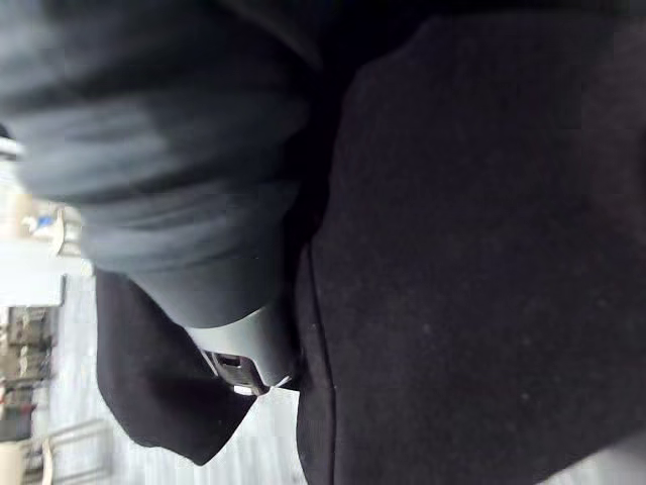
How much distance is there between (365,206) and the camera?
0.214 feet

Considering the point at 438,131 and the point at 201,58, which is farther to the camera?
the point at 438,131

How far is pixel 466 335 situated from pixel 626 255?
28 mm

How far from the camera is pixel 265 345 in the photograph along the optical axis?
70 millimetres

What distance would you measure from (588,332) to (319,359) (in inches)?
1.99

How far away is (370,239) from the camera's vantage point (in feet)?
0.215

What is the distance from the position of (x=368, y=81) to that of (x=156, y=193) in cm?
4.7

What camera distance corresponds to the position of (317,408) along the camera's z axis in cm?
7.4

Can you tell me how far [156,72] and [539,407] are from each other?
7.5 centimetres

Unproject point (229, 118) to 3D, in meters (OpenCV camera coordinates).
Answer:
(-0.012, -0.020, 0.045)

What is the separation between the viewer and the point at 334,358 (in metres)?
0.071

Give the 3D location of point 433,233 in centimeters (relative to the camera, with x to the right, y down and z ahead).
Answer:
(2.3, -0.4, 6.0)

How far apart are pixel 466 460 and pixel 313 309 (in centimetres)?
4.0

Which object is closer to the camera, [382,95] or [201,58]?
[201,58]

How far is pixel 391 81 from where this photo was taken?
62 millimetres

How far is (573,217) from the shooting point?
0.172 feet

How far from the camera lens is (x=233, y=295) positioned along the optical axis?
0.198ft

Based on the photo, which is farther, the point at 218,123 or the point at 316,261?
the point at 316,261

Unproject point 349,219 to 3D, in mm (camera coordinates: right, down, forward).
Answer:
(8, -8, 67)

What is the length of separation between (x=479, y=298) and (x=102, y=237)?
67mm

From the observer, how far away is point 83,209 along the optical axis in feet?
0.159
